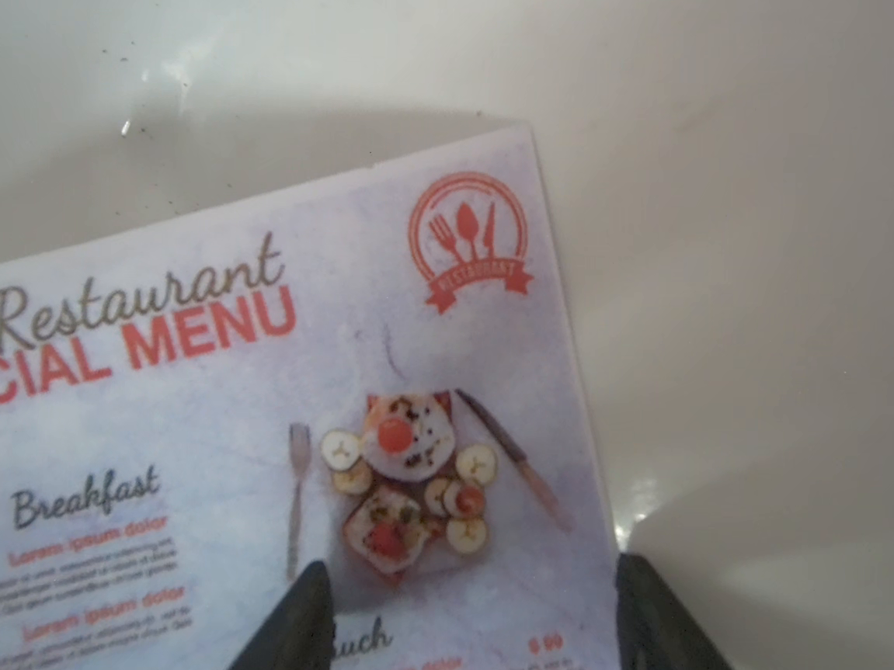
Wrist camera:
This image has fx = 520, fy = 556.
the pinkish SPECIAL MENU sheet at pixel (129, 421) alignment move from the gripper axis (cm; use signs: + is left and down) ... +6.2, -2.8
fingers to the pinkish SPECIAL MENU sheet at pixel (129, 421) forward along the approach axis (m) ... 0.010
